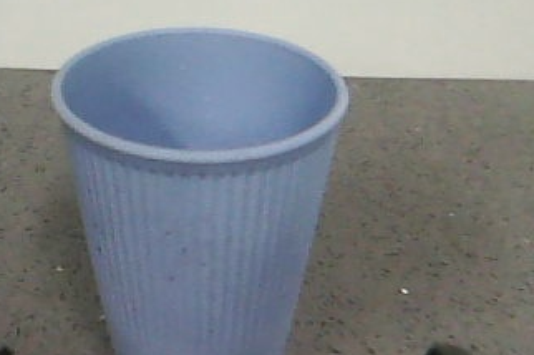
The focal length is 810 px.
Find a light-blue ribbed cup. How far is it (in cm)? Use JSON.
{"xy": [203, 128], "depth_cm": 25.3}
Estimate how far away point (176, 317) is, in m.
0.227
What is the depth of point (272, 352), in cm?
25.4
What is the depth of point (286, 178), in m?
0.203
